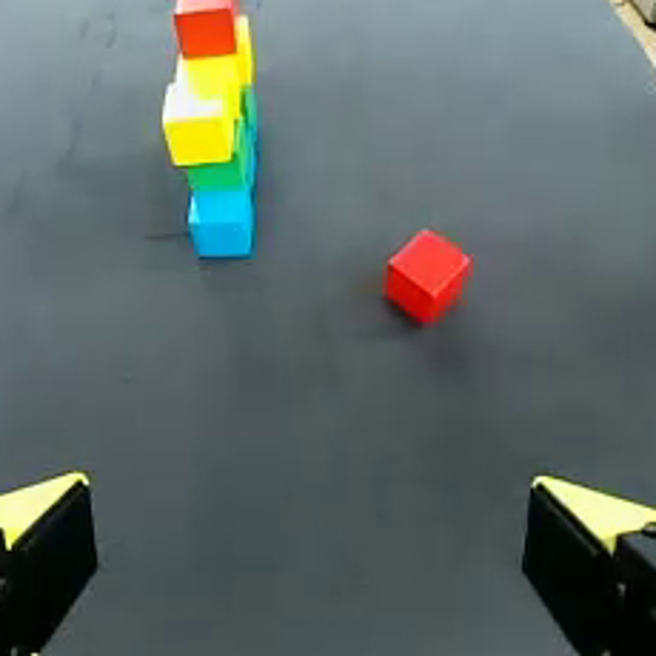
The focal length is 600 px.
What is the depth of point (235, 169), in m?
0.310
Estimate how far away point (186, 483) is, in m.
0.263
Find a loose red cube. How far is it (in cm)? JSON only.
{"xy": [429, 278], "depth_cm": 29.0}
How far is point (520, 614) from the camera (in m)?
0.217
